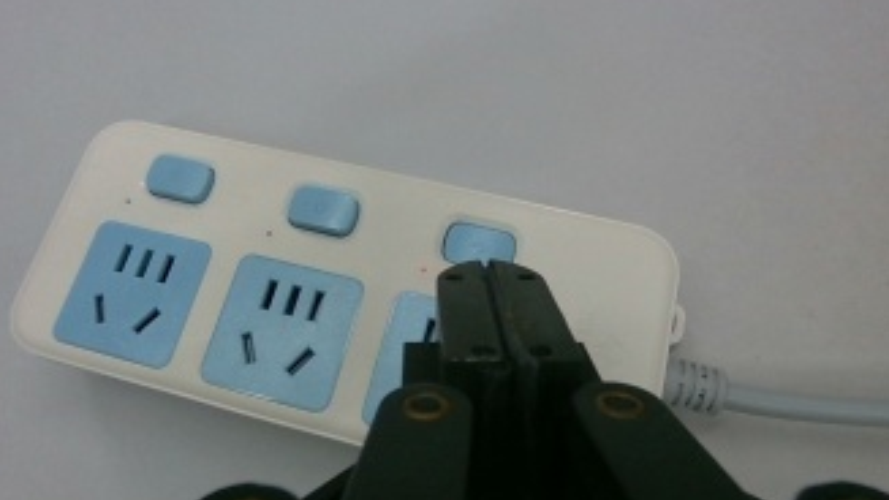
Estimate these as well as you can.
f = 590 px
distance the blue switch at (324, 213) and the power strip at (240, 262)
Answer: It's about 1.0 in.
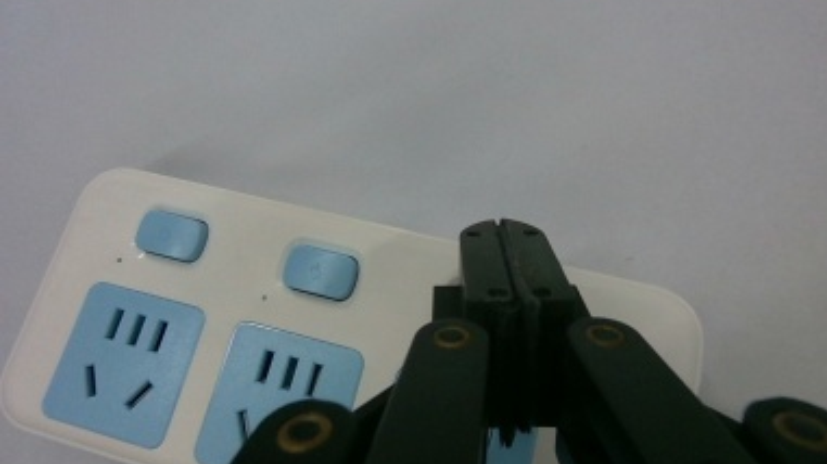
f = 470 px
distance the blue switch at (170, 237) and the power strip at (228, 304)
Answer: It's about 1.0 in.
